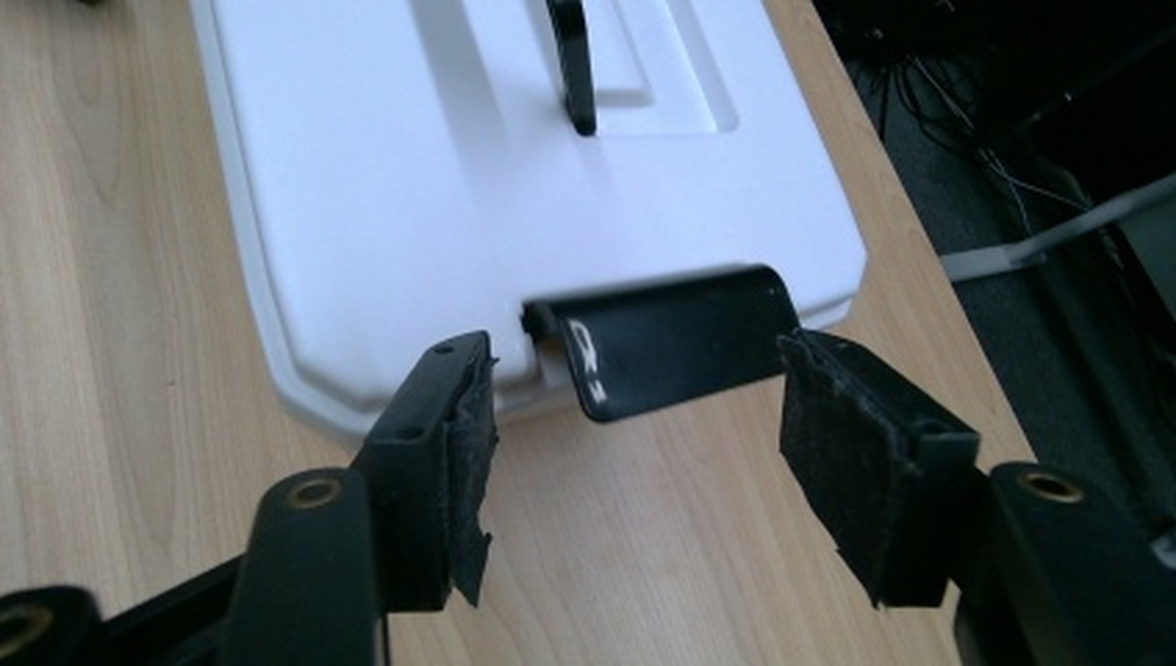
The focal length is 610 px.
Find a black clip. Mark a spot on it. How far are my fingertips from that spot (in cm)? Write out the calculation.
Where the fingertips would meet: pixel (634, 368), depth ≈ 11.2 cm
Black clip: pixel (675, 342), depth ≈ 14.1 cm
Ahead = object depth - fingertip depth = 14.1 - 11.2 = 2.9 cm
Right of the fingertips ≈ 1.2 cm
Down from the fingertips ≈ -0.4 cm
Total distance = √(ahead² + right² + down²) = √(2.9² + 1.2² + (-0.4)²) = 3.2 cm
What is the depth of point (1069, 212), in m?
1.58
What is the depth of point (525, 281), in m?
0.14
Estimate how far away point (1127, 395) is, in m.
1.50
